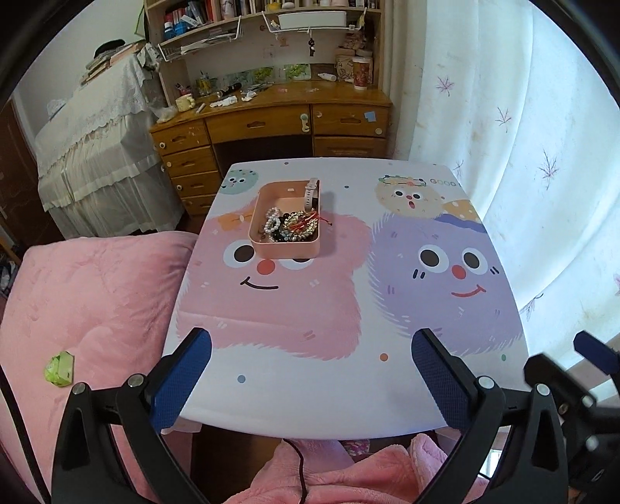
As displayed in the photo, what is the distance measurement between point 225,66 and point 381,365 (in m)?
1.667

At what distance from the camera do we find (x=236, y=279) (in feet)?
1.369

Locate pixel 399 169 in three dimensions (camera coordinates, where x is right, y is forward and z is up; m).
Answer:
(0.252, 0.594, 0.259)

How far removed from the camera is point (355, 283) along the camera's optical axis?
399mm

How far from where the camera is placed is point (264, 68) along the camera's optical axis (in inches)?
42.47

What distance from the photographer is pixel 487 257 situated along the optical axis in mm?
408

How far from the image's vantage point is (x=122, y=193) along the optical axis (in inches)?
42.92

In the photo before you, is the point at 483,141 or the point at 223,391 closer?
the point at 223,391

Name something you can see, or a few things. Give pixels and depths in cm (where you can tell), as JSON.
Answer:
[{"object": "pink quilted bed", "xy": [85, 310]}, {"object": "pale watch strap", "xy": [312, 194], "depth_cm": 46.2}, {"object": "white flowered curtain", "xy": [523, 155]}, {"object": "cartoon-printed table", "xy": [349, 380], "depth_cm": 30.7}, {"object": "pink open box", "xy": [285, 250], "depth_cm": 42.0}, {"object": "small green wrapper", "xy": [60, 368]}]

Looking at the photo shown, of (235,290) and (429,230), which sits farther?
(429,230)

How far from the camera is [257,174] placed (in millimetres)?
610

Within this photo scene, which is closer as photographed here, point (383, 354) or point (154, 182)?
point (383, 354)

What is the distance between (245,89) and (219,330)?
4.249 feet

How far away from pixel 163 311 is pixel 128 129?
103.5 centimetres

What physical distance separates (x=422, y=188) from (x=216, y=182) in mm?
1061

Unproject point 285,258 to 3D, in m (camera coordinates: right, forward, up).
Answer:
(-0.042, 0.435, 0.008)

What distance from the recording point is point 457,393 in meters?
0.065

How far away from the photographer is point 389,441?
2.317 feet
